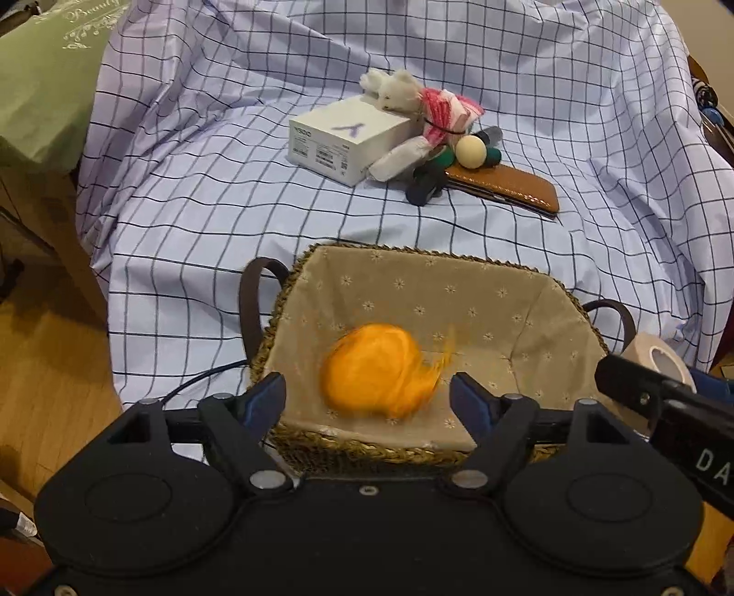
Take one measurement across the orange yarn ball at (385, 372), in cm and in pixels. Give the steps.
True span ≈ 6.9 cm
Edge pixels: (381, 416), (391, 324)
Span in pixels = √((391 − 381)² + (416 − 324)²) = 93 px
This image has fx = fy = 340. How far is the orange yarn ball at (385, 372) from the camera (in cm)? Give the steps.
Depth = focal length × true span ÷ span in pixels = 340 × 6.9 ÷ 93 = 25.2 cm
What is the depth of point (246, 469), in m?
0.061
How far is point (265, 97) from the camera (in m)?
0.488
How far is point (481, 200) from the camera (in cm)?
34.7
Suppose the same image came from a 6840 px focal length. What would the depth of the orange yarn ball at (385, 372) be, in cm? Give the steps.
Depth = focal length × true span ÷ span in pixels = 6840 × 6.9 ÷ 93 = 507.5 cm
